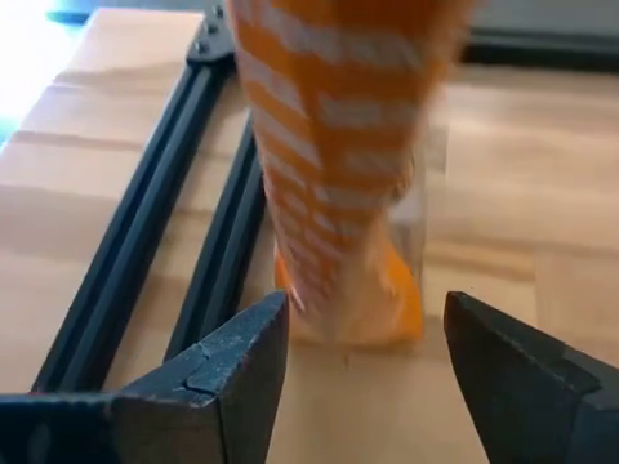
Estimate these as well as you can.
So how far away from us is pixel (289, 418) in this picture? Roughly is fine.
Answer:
190mm
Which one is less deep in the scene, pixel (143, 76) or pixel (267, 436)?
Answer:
pixel (267, 436)
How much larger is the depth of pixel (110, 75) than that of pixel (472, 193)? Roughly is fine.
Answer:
81mm
